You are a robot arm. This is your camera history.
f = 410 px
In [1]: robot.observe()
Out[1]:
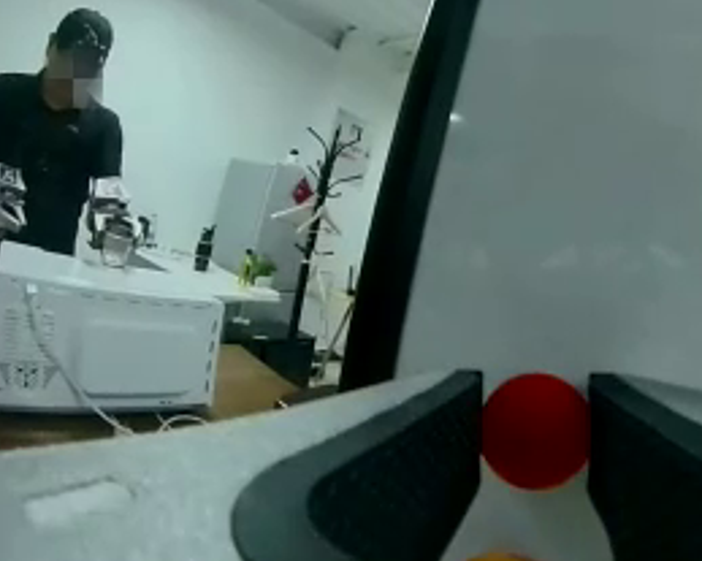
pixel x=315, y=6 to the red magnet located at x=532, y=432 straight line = 12 ft
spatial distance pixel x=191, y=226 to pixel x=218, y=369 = 7 ft
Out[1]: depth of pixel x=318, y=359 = 10 ft
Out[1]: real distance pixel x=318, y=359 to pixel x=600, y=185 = 10 ft
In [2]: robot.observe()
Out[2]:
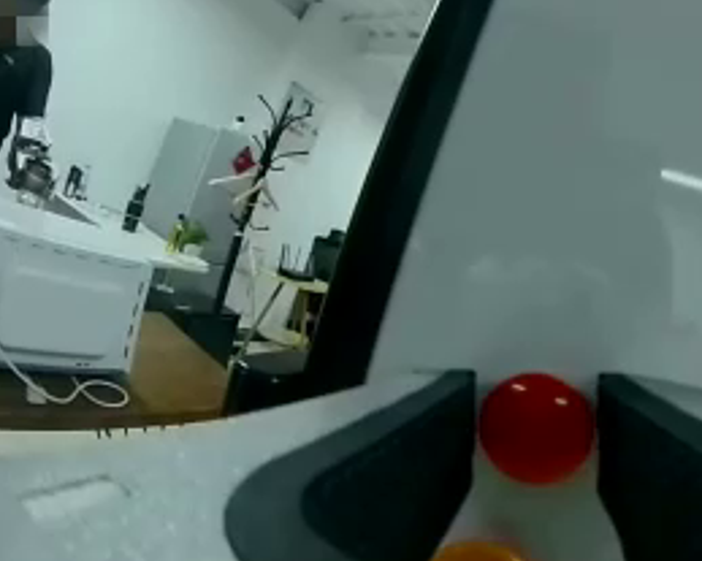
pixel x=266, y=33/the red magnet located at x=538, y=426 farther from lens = pixel x=266, y=33
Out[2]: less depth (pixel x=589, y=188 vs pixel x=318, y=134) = pixel x=589, y=188
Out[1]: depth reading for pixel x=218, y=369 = 4 ft
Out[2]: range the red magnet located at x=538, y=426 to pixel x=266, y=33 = 12 ft
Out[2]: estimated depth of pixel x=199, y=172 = 8 ft
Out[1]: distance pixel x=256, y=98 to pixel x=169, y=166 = 3 ft
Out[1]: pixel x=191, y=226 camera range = 10 ft
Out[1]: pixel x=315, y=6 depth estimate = 10 ft
